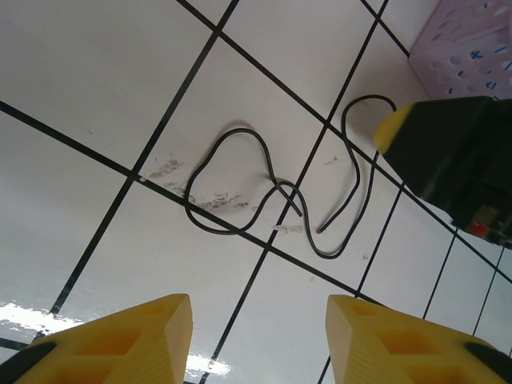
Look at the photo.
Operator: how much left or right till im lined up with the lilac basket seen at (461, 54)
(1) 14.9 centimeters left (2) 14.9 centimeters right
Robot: 2
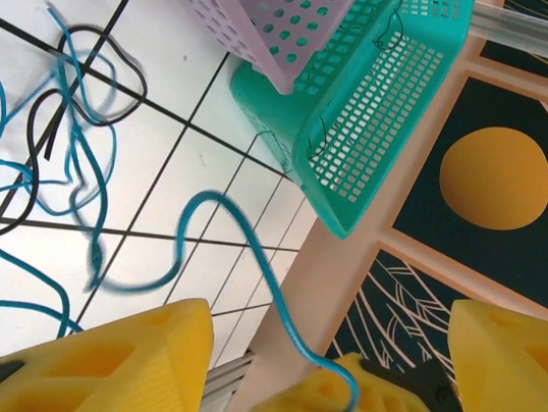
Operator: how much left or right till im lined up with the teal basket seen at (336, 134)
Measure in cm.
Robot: 1.3 centimeters right
